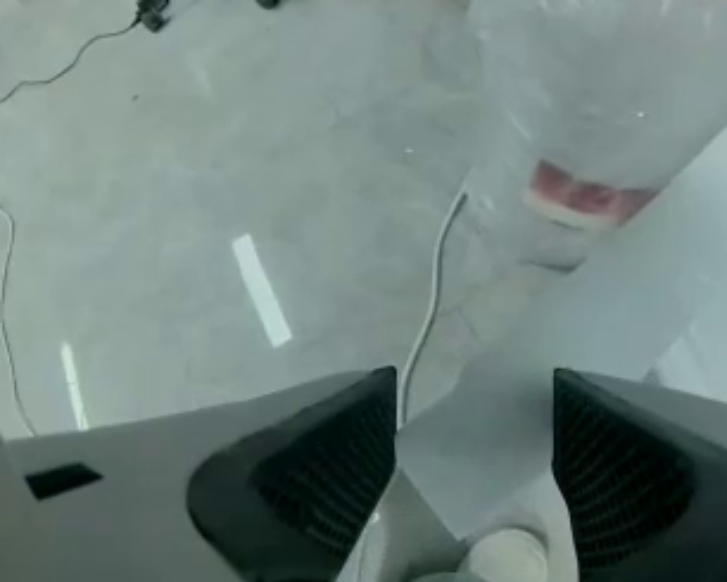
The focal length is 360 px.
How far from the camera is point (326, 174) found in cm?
60.8

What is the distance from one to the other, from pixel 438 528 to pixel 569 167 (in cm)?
47.4

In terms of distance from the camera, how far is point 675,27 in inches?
4.54

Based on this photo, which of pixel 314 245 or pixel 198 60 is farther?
pixel 198 60

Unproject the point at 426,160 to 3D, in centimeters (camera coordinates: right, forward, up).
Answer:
(9.9, 56.7, 21.8)

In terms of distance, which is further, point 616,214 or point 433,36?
point 433,36

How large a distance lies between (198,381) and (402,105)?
0.580 m

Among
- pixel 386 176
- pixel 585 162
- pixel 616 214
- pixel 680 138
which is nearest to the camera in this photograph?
pixel 680 138

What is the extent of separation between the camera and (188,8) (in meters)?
0.883

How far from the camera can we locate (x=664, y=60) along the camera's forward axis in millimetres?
135

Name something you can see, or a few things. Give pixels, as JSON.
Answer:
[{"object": "white cabinet door", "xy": [668, 243]}]

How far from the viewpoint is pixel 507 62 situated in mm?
217

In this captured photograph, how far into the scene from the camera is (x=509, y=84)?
235mm

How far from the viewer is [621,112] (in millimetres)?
181

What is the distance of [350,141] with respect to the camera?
24.15 inches

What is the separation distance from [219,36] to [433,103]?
24.89 inches

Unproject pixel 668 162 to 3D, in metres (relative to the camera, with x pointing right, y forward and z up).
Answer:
(0.237, 0.200, 0.092)

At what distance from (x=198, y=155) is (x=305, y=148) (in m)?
0.234
